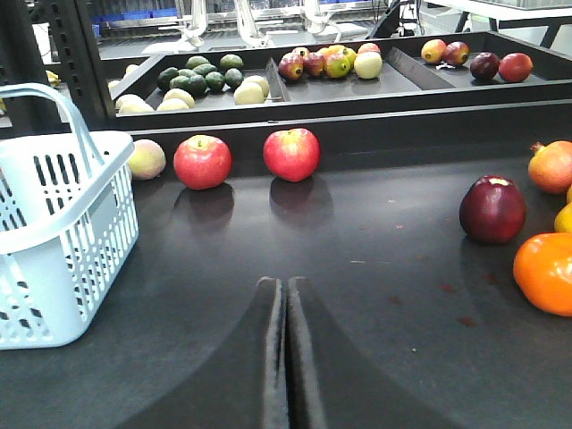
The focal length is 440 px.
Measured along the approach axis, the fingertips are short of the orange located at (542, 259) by 292 mm.
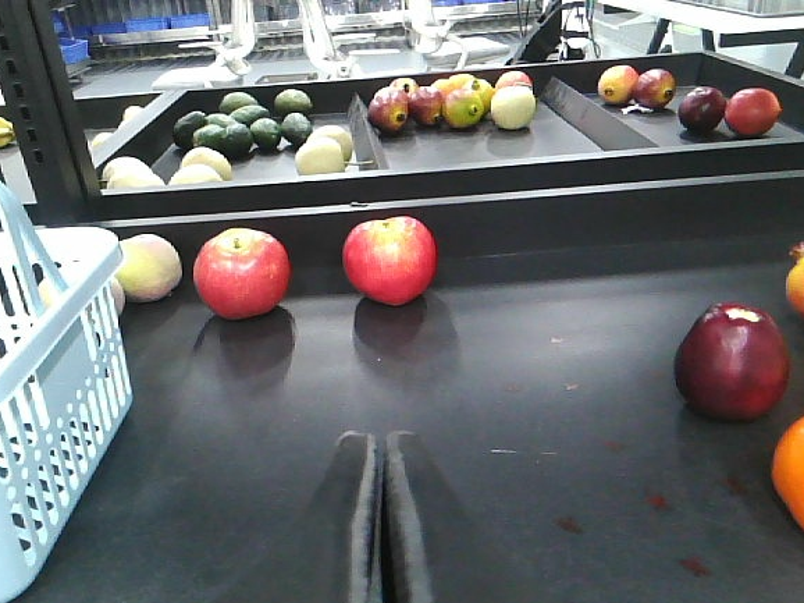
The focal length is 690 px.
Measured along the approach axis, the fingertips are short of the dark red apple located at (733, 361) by 342 mm.
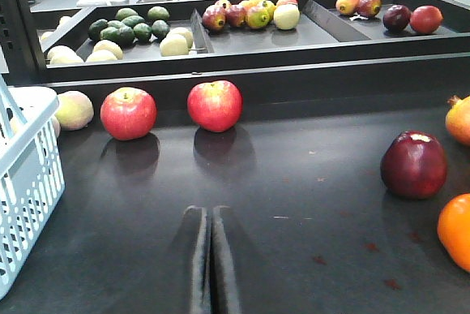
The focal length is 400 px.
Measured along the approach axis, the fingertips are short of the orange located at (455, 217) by 255 mm.
